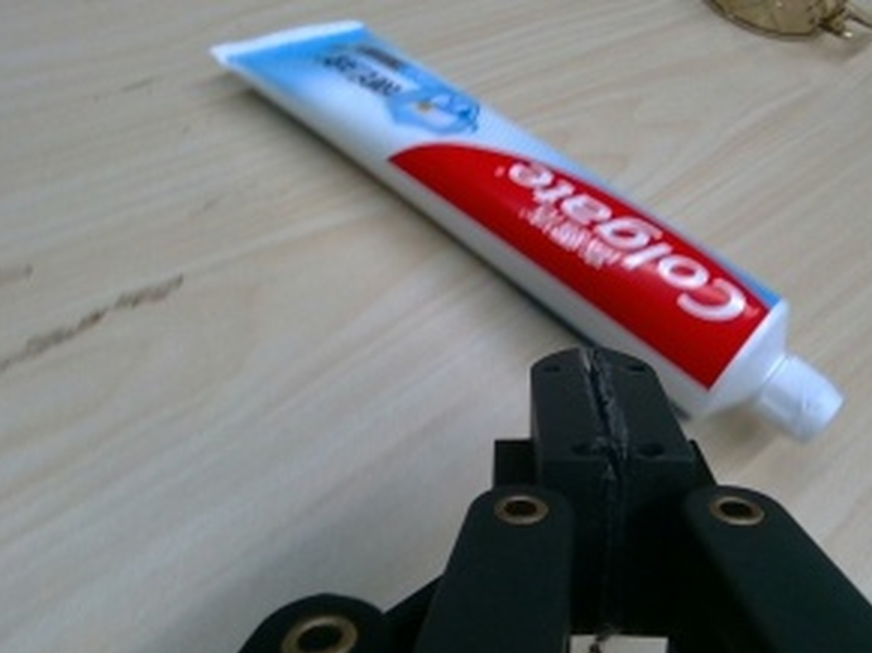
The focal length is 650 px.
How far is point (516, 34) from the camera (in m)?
0.262
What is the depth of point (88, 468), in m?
0.144
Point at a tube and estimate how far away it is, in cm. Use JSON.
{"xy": [555, 193], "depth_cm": 17.7}
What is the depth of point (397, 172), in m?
0.186
